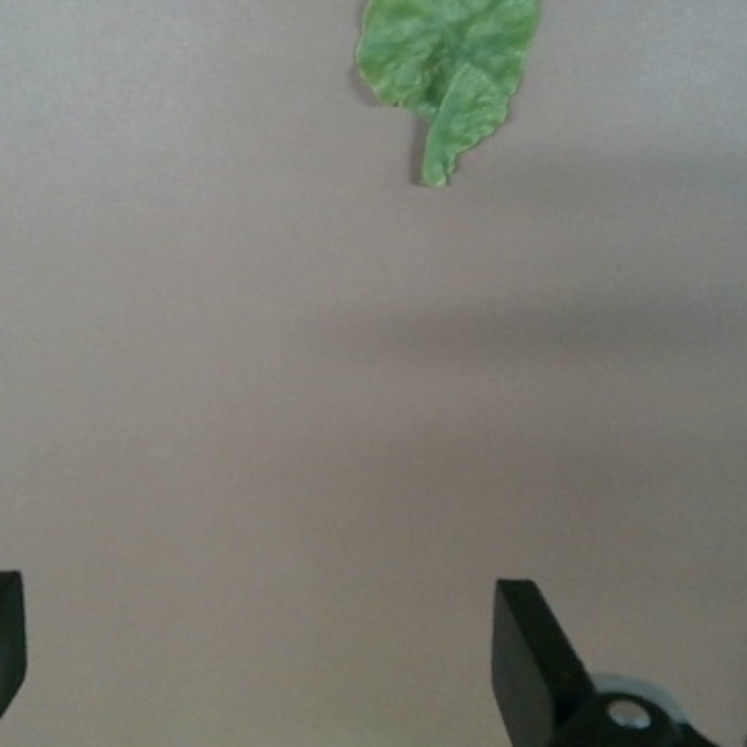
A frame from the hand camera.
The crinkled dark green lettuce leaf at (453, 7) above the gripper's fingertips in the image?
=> yes
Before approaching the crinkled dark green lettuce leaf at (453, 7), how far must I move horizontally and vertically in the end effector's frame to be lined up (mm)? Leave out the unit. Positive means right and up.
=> [97, 222]
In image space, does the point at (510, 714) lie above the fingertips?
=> no
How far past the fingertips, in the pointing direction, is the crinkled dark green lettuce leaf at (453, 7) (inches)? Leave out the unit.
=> 13.5
